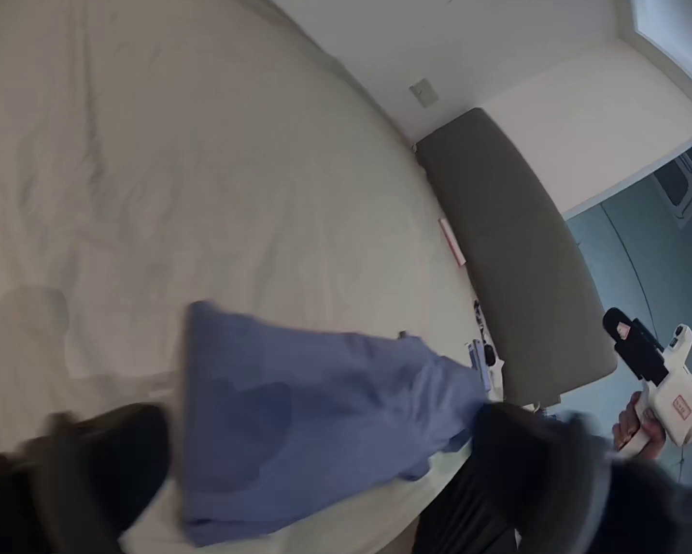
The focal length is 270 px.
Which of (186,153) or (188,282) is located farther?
(186,153)

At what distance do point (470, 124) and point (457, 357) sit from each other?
1348mm

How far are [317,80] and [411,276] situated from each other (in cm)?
51.3

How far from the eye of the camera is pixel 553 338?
861 millimetres

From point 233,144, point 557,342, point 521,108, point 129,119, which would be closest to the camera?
point 129,119

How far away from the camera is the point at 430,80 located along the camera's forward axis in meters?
1.176

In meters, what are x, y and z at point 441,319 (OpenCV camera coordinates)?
(0.199, 0.089, 0.549)

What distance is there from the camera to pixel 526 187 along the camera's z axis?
1.053m

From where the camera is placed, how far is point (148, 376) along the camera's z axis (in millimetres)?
109

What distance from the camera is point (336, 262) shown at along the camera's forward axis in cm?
30.2

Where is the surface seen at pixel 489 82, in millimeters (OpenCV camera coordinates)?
(849, -1099, 1181)

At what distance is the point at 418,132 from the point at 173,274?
1709 mm

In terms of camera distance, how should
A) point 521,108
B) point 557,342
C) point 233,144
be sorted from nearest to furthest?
point 233,144, point 557,342, point 521,108

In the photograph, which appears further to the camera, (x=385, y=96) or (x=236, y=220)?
(x=385, y=96)

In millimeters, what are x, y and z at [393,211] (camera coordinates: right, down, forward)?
(101, -138, 563)

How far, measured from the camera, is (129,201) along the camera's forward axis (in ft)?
0.426

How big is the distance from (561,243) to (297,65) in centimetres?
113.6

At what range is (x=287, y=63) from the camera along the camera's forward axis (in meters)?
0.451

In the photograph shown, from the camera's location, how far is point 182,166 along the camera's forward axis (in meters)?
0.173

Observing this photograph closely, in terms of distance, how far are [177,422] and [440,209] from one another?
1.324 meters

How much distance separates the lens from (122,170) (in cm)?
13.0

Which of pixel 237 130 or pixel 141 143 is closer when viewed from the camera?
pixel 141 143

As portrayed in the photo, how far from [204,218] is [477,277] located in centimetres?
116.4
